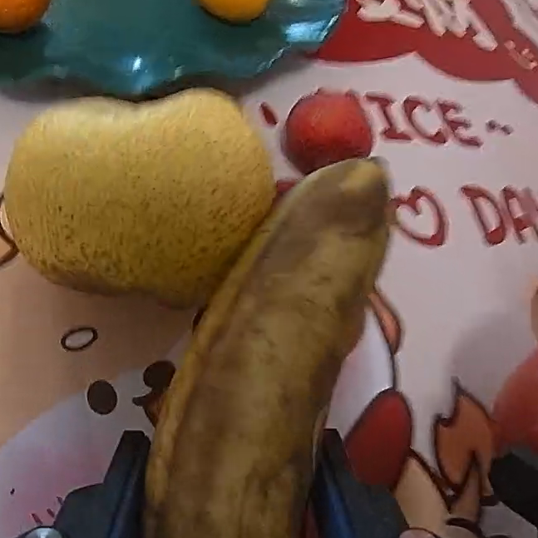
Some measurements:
breadth of the yellow fruit near 120,197 (cm) = 4.7
deeper object, the yellow fruit near 120,197 vs the green wavy plate near 125,25 = green wavy plate
the green wavy plate near 125,25 → the small red fruit near 328,126 length (cm) = 11.0
depth reading for the small red fruit near 328,126 (cm) = 17.3
